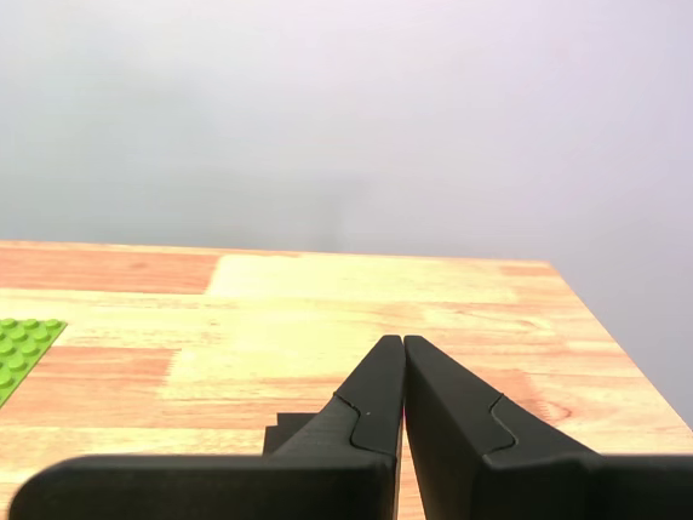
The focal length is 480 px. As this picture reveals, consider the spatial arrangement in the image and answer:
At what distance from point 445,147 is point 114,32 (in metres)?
0.662

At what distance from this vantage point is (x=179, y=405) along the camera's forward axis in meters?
0.320

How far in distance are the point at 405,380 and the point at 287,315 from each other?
0.343 m

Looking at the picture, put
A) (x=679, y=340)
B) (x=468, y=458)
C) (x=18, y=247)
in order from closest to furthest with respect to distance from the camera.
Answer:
(x=468, y=458)
(x=18, y=247)
(x=679, y=340)

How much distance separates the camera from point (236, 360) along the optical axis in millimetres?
363

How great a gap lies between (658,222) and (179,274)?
107.7 centimetres

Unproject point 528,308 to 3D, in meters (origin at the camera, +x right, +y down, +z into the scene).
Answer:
(0.176, 0.047, 0.453)

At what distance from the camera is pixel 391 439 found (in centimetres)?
6.0

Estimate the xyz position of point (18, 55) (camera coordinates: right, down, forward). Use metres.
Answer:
(-0.600, -0.375, 0.900)

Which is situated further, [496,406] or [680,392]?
[680,392]

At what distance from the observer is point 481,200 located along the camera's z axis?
1.053 meters

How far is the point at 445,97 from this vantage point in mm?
951

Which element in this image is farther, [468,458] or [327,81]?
[327,81]

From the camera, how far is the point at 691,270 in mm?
1134

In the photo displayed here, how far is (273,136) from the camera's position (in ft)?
3.226

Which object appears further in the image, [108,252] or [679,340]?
[679,340]

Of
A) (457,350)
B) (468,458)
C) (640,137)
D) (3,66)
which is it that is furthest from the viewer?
(640,137)

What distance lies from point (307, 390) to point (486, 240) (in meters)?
0.848

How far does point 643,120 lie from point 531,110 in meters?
0.243

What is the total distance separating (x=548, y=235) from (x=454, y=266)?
2.215ft

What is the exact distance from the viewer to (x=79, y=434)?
0.966 feet

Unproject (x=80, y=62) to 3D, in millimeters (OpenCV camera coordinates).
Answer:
(-495, -367, 908)

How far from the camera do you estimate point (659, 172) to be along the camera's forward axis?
1.021 meters
